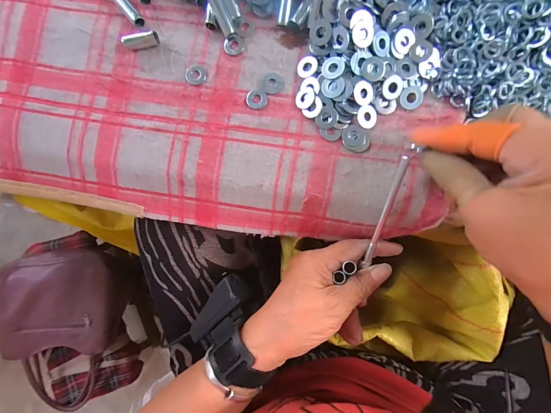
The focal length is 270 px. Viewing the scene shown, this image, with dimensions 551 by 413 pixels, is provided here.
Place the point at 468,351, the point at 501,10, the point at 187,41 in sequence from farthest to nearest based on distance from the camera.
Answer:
the point at 468,351, the point at 187,41, the point at 501,10

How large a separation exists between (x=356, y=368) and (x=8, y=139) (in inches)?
16.59

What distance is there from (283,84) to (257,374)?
24.8 centimetres

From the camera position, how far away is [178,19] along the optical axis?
24.8 centimetres

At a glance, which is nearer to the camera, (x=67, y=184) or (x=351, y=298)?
(x=351, y=298)

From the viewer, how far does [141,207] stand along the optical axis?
0.845 ft

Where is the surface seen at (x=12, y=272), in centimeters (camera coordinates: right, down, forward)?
(-47.8, 12.0, 48.7)

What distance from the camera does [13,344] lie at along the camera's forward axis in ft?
1.584

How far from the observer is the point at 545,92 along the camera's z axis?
0.207 metres

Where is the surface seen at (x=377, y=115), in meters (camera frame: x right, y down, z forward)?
(0.087, -0.077, 0.229)

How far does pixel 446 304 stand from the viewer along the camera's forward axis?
1.104ft

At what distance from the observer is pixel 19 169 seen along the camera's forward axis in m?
0.258

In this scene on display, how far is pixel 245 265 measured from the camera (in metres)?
0.312

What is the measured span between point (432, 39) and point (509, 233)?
0.166 metres

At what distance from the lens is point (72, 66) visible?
0.252 m

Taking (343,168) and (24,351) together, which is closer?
(343,168)

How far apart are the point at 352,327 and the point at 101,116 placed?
0.307 metres

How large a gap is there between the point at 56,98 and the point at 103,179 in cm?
8.9

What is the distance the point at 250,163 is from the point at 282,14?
0.422ft

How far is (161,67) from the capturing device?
0.810 ft

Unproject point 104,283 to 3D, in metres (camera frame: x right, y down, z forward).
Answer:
(-0.316, 0.142, 0.497)

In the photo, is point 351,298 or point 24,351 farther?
point 24,351

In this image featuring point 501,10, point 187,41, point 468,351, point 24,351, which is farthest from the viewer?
point 24,351
